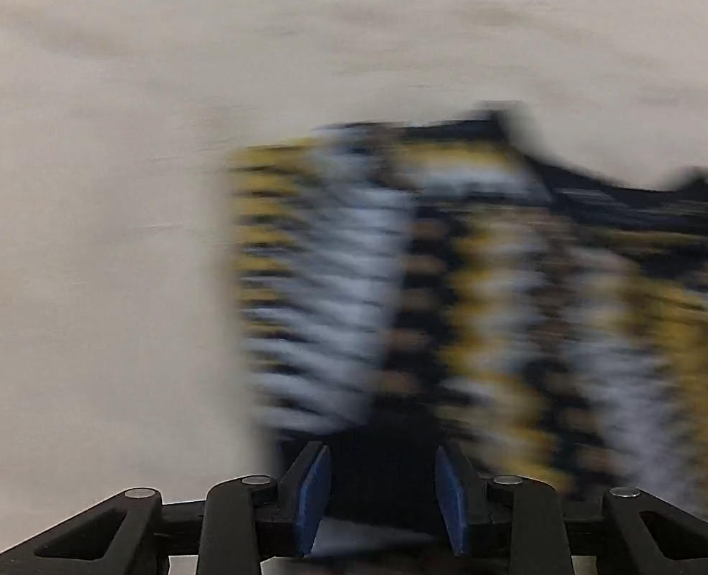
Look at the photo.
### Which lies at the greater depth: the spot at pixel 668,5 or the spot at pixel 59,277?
the spot at pixel 668,5

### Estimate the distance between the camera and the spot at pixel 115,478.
16cm

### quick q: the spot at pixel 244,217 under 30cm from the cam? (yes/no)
yes

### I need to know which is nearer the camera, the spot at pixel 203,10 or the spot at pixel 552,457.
the spot at pixel 552,457

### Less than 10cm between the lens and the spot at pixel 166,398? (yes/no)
no

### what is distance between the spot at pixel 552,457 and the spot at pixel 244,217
16cm

